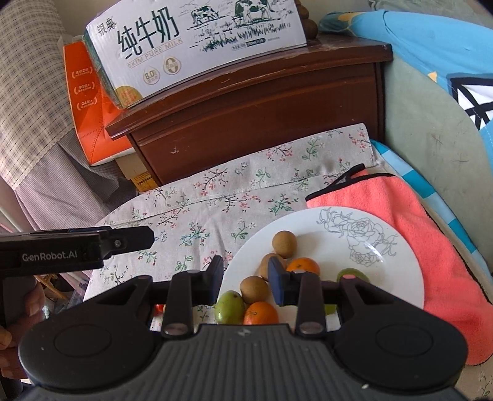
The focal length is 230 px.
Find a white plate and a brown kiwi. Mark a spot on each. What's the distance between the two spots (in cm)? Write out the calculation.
White plate: at (339, 238), depth: about 23.4 cm
Brown kiwi: at (285, 244), depth: about 23.2 cm
Offset across the image: about 6.2 cm
Depth offset = 23.4 - 23.2 = 0.2 cm
Straight-line distance = sqrt(offset across the image^2 + depth offset^2) = sqrt(6.2^2 + 0.2^2) = 6.2 cm
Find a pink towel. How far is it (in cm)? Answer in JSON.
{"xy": [401, 206], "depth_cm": 22.6}
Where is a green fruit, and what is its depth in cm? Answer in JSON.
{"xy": [230, 307], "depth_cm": 19.5}
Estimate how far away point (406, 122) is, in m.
0.286
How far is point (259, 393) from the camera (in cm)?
3.5
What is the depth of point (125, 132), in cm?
33.7
